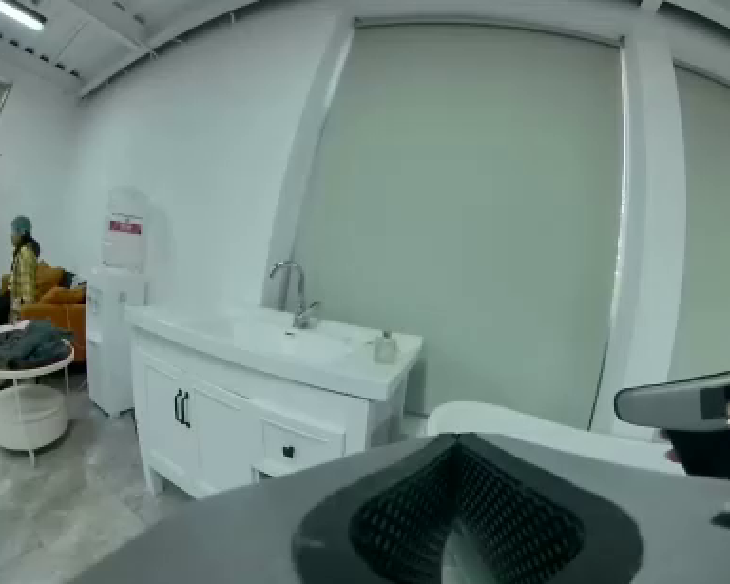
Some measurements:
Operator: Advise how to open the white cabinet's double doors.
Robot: Pull the black handles gently outward.
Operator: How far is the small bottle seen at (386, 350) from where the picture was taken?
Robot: 89.9 cm.
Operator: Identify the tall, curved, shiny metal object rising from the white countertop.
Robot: It is a faucet.
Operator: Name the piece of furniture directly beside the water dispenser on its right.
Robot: The white sink cabinet
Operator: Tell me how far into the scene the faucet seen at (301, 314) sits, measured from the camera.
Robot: 118.8 cm.
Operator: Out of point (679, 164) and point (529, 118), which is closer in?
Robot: Point (679, 164).
